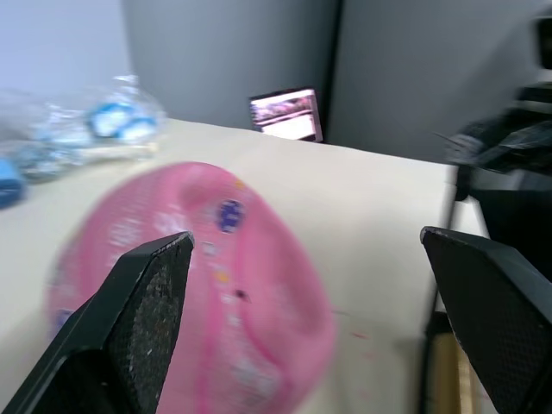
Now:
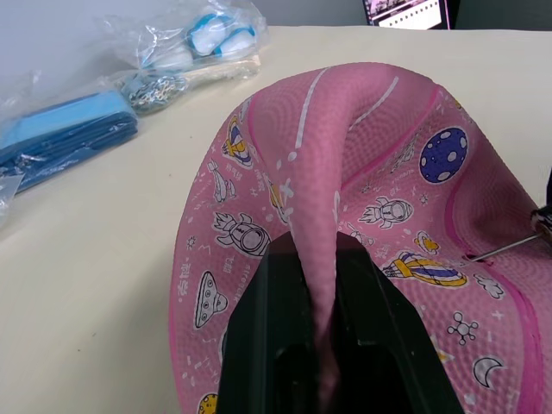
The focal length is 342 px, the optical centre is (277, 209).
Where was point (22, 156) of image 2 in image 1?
out of view
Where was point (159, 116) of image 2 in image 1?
[51, 185]
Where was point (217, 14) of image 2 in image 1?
[119, 104]
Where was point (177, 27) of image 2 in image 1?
[79, 108]
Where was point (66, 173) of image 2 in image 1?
out of view
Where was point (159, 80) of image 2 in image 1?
[54, 153]
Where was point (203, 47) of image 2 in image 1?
[104, 130]
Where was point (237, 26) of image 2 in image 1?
[138, 116]
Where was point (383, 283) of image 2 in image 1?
on the gripper
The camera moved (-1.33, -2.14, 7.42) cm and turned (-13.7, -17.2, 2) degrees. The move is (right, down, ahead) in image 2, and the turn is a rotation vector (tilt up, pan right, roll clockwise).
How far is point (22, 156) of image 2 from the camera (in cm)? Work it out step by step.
Same point in image 1: out of view, so can't triangulate
Depth ≈ 37.9 cm
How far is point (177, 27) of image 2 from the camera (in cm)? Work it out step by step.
Same point in image 1: (79, 108)
Lens distortion: small
Corrected for the turn = (79, 108) rotated by (13.7, 17.2, -2) degrees = (183, 35)
Disparity in y = 35 - 27 = 8 px, too small to triangulate
Depth ≈ 56.7 cm
